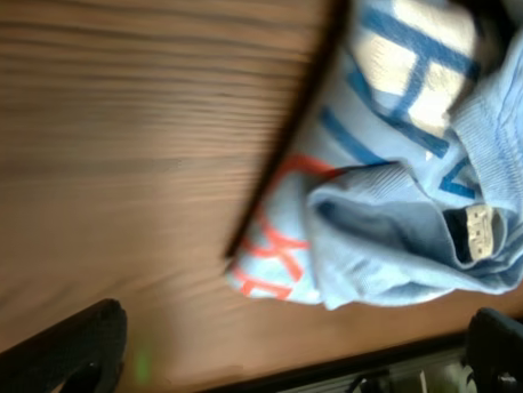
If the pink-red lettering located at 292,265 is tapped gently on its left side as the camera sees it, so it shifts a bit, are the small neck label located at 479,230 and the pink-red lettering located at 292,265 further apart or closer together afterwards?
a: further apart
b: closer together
b
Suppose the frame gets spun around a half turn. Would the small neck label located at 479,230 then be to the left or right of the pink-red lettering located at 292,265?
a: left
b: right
a
